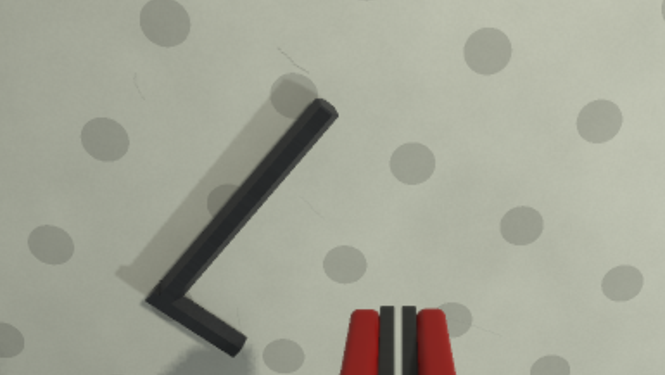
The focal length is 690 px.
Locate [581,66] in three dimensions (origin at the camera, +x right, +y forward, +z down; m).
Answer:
(0.063, 0.168, -0.031)

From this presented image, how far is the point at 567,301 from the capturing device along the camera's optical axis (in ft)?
0.641

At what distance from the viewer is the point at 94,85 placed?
0.591ft

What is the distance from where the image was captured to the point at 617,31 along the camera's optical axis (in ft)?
0.536

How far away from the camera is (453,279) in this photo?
195mm

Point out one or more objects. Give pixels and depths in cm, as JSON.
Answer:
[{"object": "hex key", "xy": [230, 225], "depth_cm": 18.6}]

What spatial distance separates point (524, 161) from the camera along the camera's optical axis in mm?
179

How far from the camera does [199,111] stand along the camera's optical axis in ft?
0.593

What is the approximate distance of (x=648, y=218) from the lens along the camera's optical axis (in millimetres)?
183

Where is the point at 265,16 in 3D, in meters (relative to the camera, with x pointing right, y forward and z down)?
(-0.016, 0.169, -0.042)

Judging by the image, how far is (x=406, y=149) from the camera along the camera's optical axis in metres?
0.180
